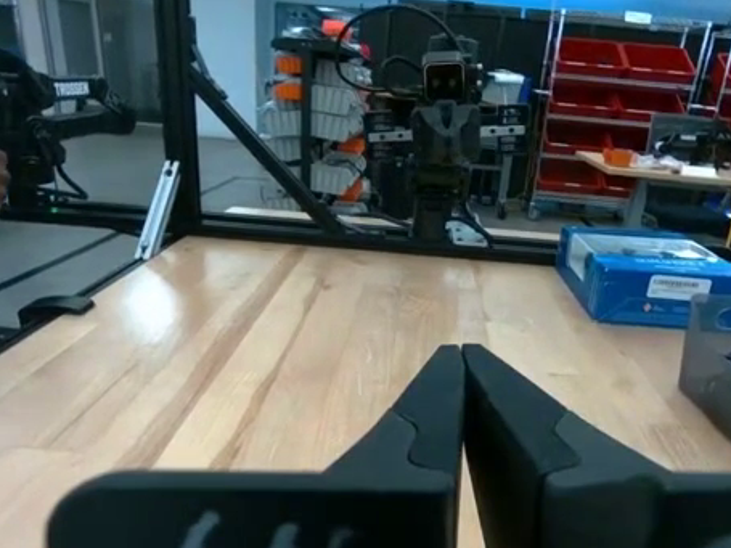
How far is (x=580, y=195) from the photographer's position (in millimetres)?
4107

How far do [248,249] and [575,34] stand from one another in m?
3.913

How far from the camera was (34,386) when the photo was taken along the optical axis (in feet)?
1.328

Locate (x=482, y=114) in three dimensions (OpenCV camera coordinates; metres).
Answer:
(0.132, -0.178, 0.571)

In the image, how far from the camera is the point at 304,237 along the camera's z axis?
0.765m

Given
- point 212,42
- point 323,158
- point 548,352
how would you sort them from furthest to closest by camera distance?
point 212,42
point 323,158
point 548,352

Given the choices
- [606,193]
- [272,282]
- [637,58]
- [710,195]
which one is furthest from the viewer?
[606,193]

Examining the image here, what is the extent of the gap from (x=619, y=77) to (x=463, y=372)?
414.8 cm

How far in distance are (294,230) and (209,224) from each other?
0.126 m

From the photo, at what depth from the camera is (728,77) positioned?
10.837 ft

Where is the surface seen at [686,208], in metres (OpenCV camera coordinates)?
(2.086, -0.429, 3.182)

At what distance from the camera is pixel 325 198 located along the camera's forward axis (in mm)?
2989

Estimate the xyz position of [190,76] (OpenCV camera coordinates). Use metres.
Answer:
(-0.230, -0.262, 0.705)

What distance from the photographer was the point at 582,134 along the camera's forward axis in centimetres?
380.7

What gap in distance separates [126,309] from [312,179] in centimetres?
248.0

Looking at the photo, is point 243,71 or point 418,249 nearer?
point 418,249

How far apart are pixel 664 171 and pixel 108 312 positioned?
245.7 centimetres

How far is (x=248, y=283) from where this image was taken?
2.033ft

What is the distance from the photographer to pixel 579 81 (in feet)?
12.053

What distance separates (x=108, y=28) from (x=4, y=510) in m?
5.321

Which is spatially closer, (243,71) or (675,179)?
(675,179)

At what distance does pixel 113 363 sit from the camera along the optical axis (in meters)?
0.440
